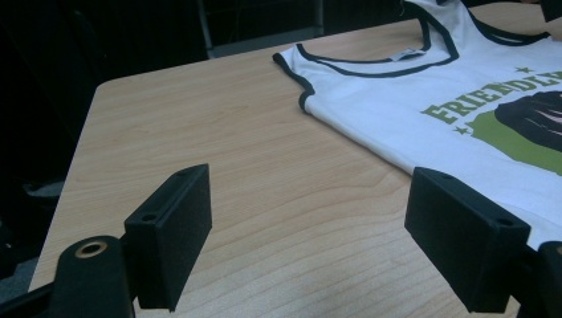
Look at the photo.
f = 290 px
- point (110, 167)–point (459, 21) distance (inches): 17.8
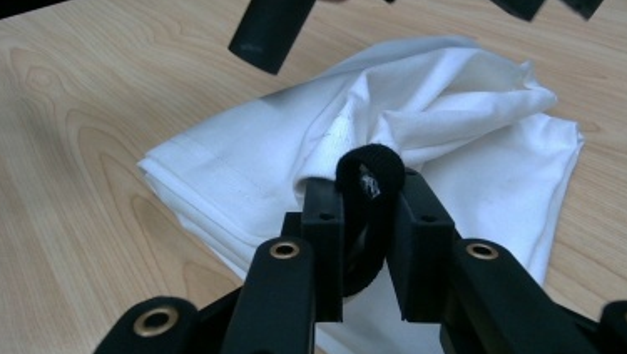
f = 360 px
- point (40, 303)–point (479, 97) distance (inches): 8.1
